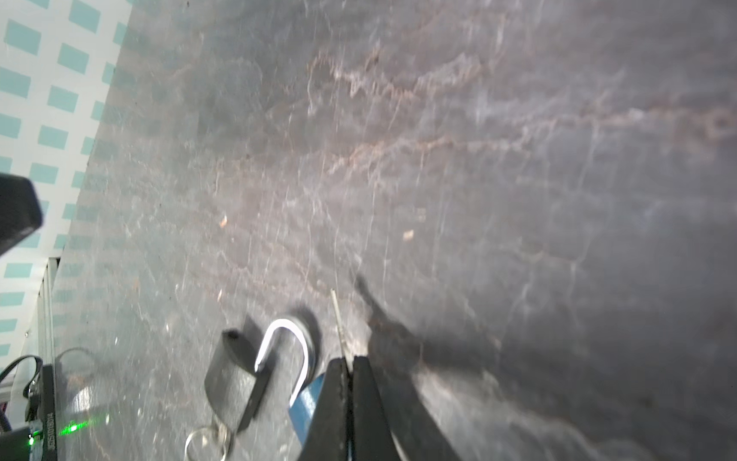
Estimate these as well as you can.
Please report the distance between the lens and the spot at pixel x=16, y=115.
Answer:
Roughly 37.6 centimeters
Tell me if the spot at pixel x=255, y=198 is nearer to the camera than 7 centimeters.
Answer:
No
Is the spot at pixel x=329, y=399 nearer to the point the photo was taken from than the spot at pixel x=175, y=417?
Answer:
Yes
